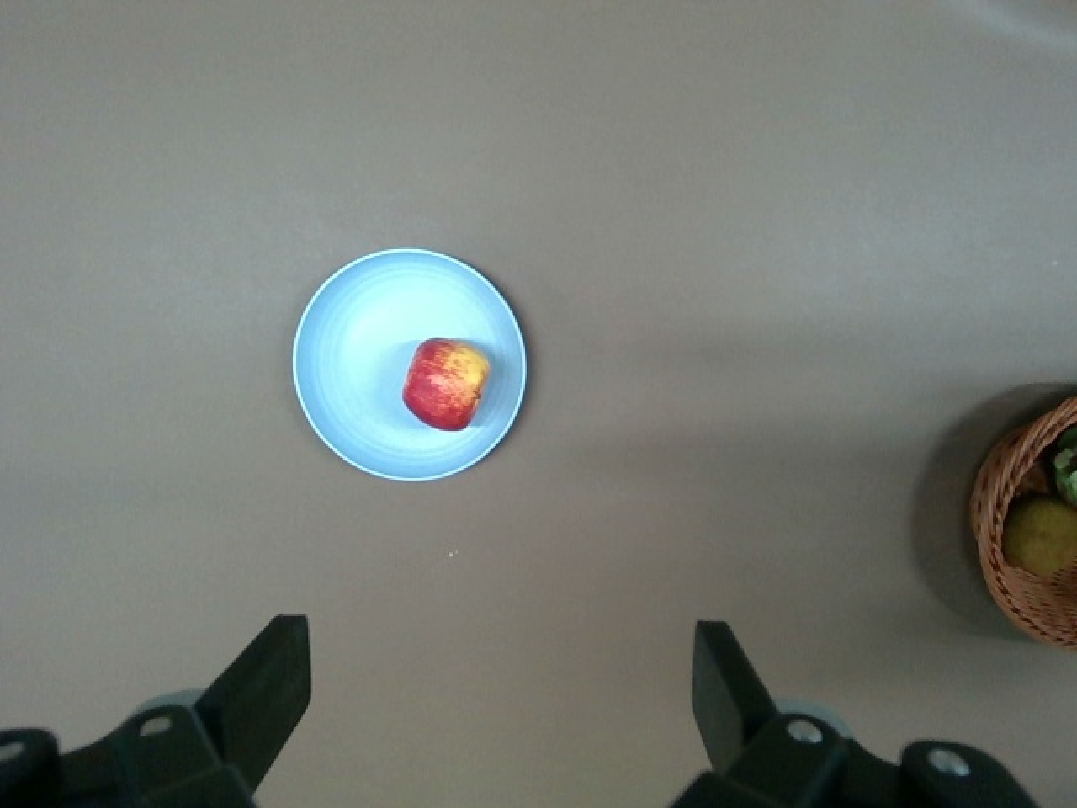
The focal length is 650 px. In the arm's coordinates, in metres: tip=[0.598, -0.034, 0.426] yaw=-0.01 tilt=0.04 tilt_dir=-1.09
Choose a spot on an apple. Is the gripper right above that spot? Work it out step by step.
Apple: at (450, 369)
Where the gripper would land: (524, 423)
Gap right in the picture ≈ -0.057 m
Gap up in the picture ≈ 0.054 m
Picture right, in the arm's axes = (cos(yaw), sin(yaw)) = (cos(-0.01), sin(-0.01)) = (1.000, -0.010)
Picture up, in the arm's axes = (-sin(yaw), cos(yaw)) = (0.010, 1.000)
Move = gap right × picture right + gap up × picture up = -0.057 × (1.000, -0.010) + 0.054 × (0.010, 1.000) = (-0.056, 0.055) m
Target = tip + move = (0.598, -0.034) + (-0.056, 0.055) = (0.542, 0.021) m
Distance to move = √((-0.056)² + 0.055²) = 0.078 m
Lined up (within 0.02 m)? 0.078 ≥ 0.02, so no
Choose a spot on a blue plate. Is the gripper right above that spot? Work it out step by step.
Blue plate: at (394, 298)
Where the gripper would land: (524, 423)
Gap right in the picture ≈ -0.110 m
Gap up in the picture ≈ 0.113 m
Picture right, in the arm's axes = (cos(yaw), sin(yaw)) = (cos(-0.01), sin(-0.01)) = (1.000, -0.010)
Picture up, in the arm's axes = (-sin(yaw), cos(yaw)) = (0.010, 1.000)
Move = gap right × picture right + gap up × picture up = -0.110 × (1.000, -0.010) + 0.113 × (0.010, 1.000) = (-0.109, 0.114) m
Target = tip + move = (0.598, -0.034) + (-0.109, 0.114) = (0.489, 0.080) m
Distance to move = √((-0.109)² + 0.114²) = 0.158 m
Lined up (within 0.02 m)? 0.158 ≥ 0.02, so no
